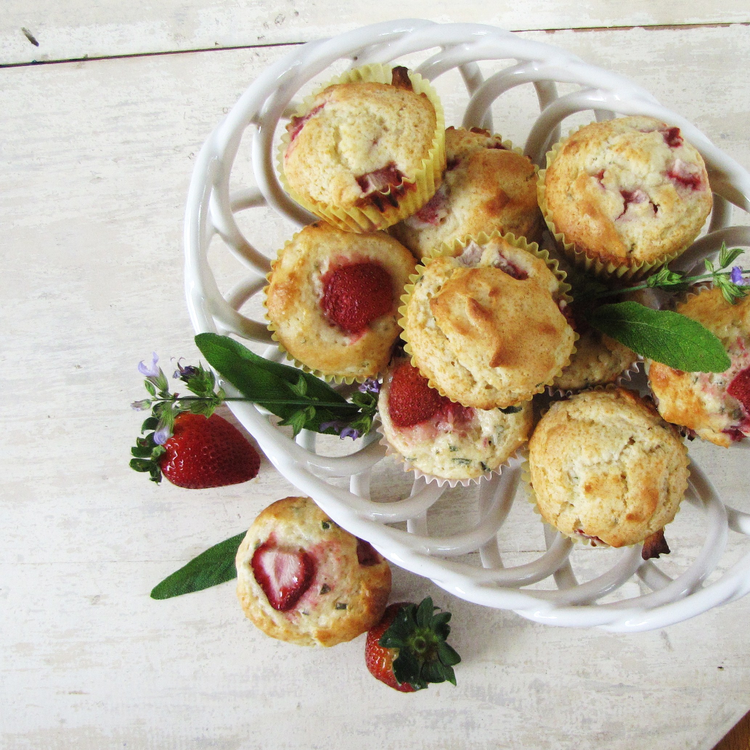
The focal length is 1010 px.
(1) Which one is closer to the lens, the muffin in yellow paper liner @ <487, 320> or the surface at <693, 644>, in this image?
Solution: The muffin in yellow paper liner @ <487, 320>
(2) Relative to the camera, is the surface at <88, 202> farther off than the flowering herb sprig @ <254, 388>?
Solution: Yes
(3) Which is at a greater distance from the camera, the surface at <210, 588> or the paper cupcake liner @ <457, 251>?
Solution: The surface at <210, 588>
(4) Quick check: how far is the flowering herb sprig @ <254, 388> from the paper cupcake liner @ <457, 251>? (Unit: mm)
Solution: About 103 millimeters
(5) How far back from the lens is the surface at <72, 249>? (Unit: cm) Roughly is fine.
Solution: About 54 centimeters
